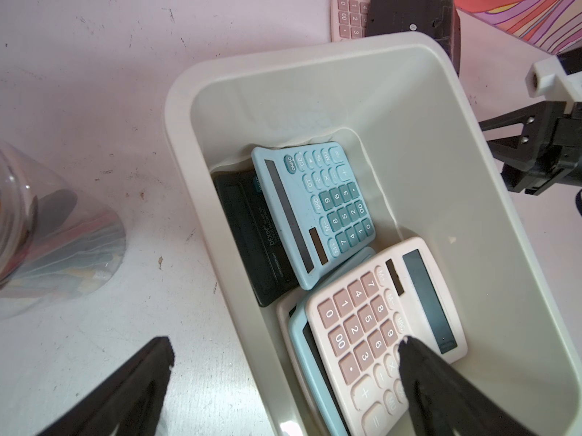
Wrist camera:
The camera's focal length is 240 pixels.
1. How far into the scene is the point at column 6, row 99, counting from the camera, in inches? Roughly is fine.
8
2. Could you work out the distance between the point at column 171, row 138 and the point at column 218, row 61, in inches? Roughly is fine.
2
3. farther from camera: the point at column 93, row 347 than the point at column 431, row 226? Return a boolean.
false
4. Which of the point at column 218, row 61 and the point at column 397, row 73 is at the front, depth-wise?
point at column 218, row 61
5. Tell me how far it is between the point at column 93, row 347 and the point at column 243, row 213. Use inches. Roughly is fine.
6
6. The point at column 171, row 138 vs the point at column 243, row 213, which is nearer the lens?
point at column 171, row 138
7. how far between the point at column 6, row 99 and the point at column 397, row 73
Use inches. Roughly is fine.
13
